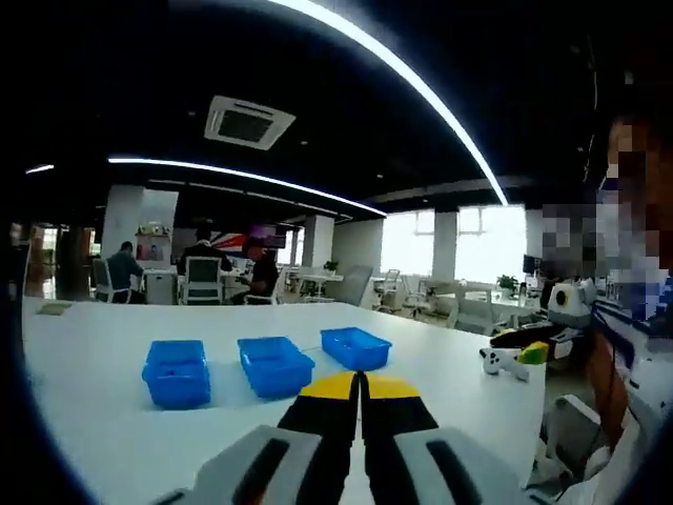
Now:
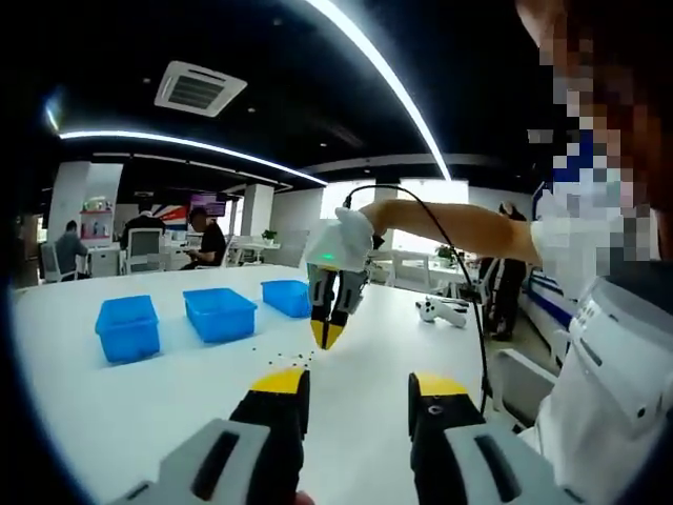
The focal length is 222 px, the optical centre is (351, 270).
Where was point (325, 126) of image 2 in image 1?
[380, 158]
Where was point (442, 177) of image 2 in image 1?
[499, 202]
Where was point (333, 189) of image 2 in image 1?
[393, 220]
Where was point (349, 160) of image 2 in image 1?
[407, 190]
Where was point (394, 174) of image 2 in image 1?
[452, 202]
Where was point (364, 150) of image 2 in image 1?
[421, 180]
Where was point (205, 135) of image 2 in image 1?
[259, 167]
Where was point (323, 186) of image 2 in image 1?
[383, 217]
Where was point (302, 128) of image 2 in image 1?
[357, 159]
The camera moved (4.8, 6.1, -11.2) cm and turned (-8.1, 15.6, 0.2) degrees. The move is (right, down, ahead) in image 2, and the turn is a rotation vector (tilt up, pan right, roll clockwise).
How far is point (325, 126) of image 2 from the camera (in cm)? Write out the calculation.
In image 1: (380, 158)
Lens distortion: too large to triangulate
Depth: about 271.6 cm
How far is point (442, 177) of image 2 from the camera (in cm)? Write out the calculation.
In image 1: (499, 202)
Lens distortion: too large to triangulate
Depth: about 411.7 cm
